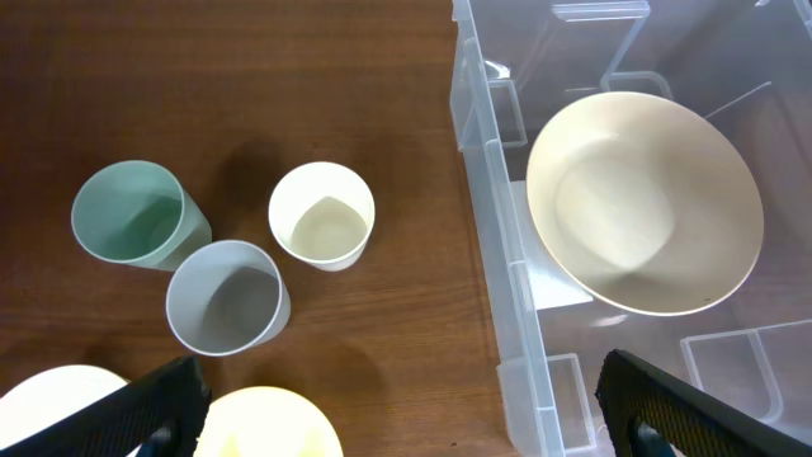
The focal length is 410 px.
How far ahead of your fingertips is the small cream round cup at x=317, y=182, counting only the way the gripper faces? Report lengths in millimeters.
239 millimeters
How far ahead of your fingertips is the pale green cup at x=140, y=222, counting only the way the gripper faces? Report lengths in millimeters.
245 millimeters
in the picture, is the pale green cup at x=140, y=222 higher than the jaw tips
yes
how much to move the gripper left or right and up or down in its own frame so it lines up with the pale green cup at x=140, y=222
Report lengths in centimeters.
left: 23 centimeters, then down: 8 centimeters
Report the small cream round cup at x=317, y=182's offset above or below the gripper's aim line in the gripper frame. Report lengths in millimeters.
down: 38 millimeters
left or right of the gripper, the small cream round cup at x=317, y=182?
left
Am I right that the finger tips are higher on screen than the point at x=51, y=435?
yes
